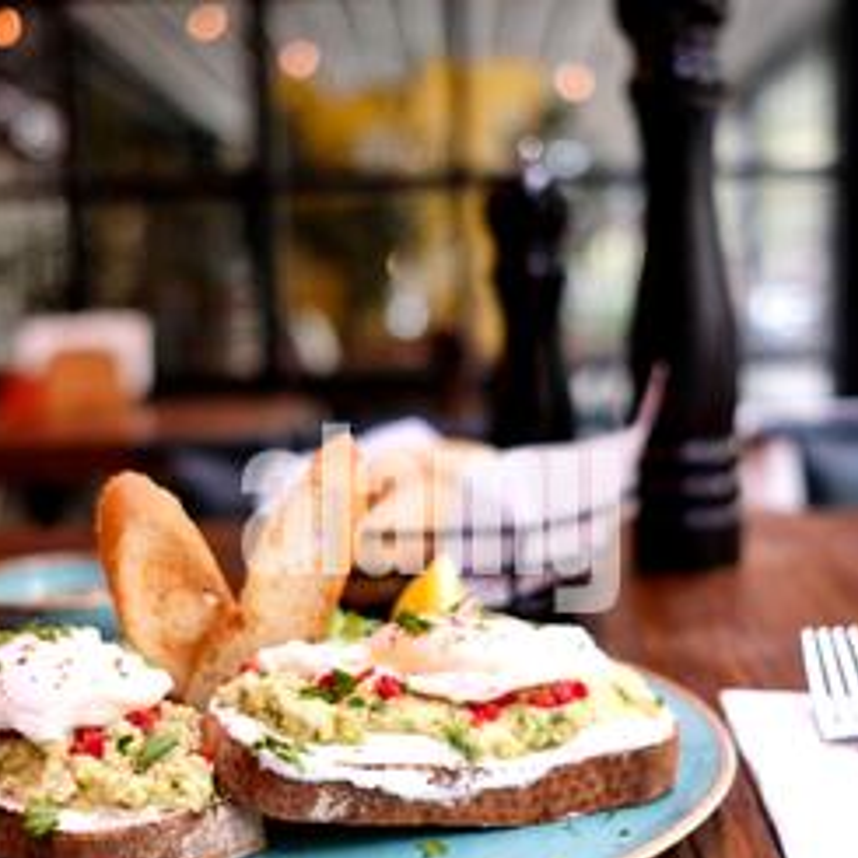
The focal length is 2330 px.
How long is the sliced bread crust @ <450, 810>, measured along its longest visible side?
1) 11.9 centimeters
2) 6.4 centimeters
3) 40.7 centimeters
4) 22.0 centimeters
Answer: 1
How far into the scene is the tall pepper grinder @ <530, 309>, counting from the camera?
1) 105.5 centimeters
2) 149.2 centimeters
Answer: 1
How far from the camera would you say the avocado toast @ <443, 726> is?
1) 111.3 centimeters
2) 196.8 centimeters
3) 62.9 centimeters
4) 35.6 centimeters
Answer: 3
Estimate how far from the lens the sliced bread crust @ <450, 810> is.
1) 119.4 centimeters
2) 61.5 centimeters
Answer: 2
